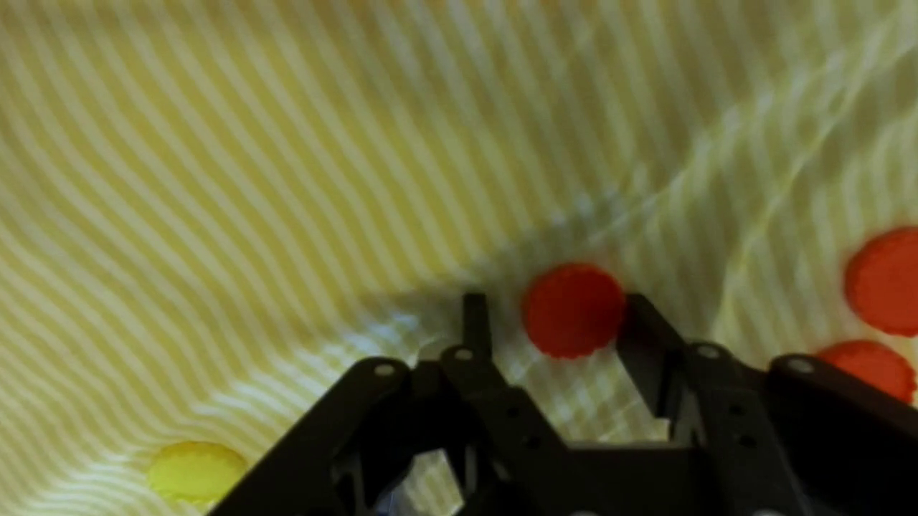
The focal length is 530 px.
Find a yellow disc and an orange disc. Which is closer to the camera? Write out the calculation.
Yellow disc: pixel (196, 468), depth ≈ 18.7 cm
Orange disc: pixel (575, 298), depth ≈ 15.6 cm
Comparison: 15.6 < 18.7
Answer: orange disc
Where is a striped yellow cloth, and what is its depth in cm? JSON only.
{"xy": [295, 165], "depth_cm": 14.0}
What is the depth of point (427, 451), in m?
0.121
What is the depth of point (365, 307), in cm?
15.9
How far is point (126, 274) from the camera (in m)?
0.153
